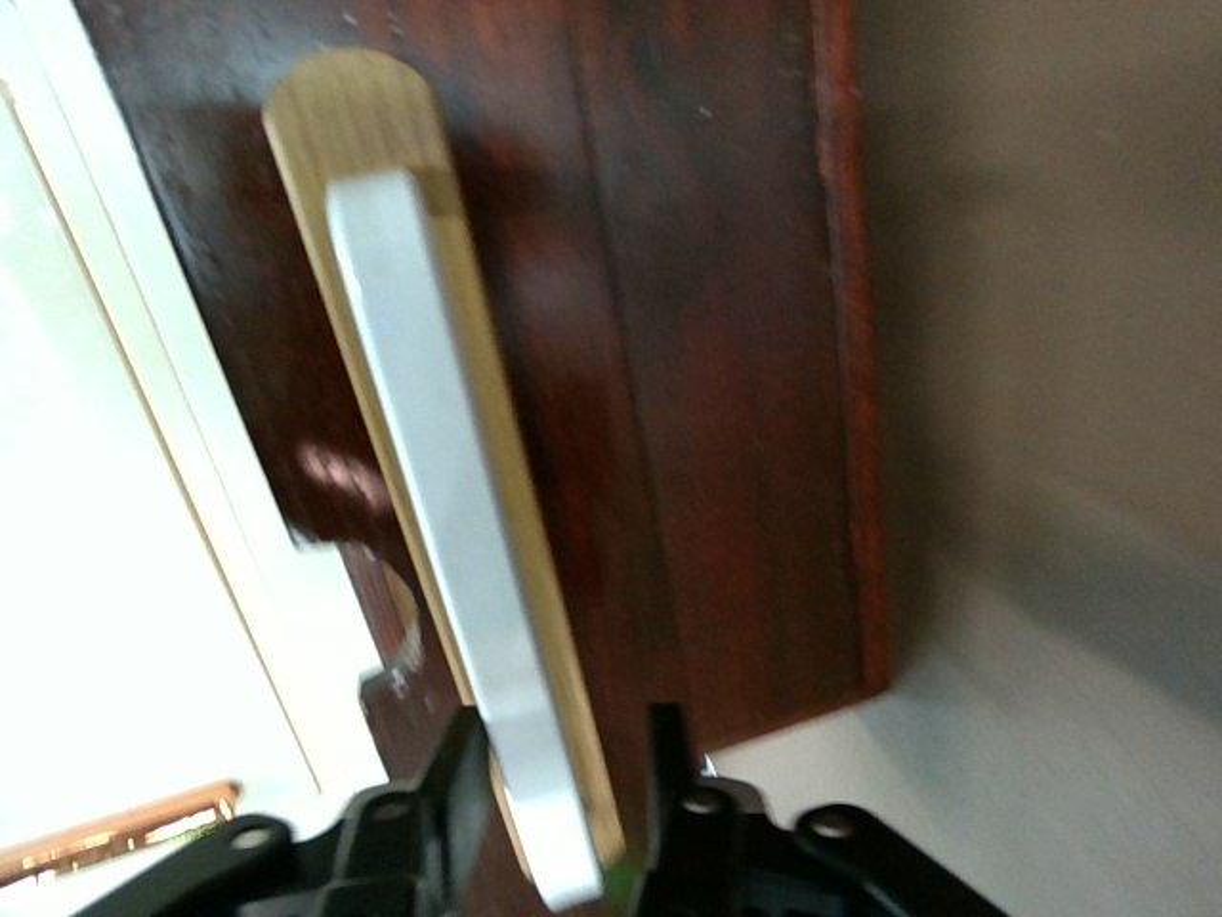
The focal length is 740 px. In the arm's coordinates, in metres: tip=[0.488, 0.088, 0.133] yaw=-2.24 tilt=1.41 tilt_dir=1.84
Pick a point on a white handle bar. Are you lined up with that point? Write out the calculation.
White handle bar: pixel (430, 440)
Where the gripper would land if lowered vertically: (1139, 535)
Error right in the image ≈ -0.025 m
Error up in the image ≈ 0.078 m
Image right, in the arm's axes = (cos(yaw), sin(yaw)) = (cos(-2.24), sin(-2.24)) = (-0.620, -0.784)
Image up, in the arm's axes = (-sin(yaw), cos(yaw)) = (0.784, -0.620)
Move = error right × image right + error up × image up = -0.025 × (-0.620, -0.784) + 0.078 × (0.784, -0.620) = (0.077, -0.029) m
Goal = tip + move = (0.488, 0.088) + (0.077, -0.029) = (0.565, 0.059) m
Distance to move = √(0.077² + (-0.029)²) = 0.082 m
Lined up (within 0.02 m)? 0.082 ≥ 0.02, so no
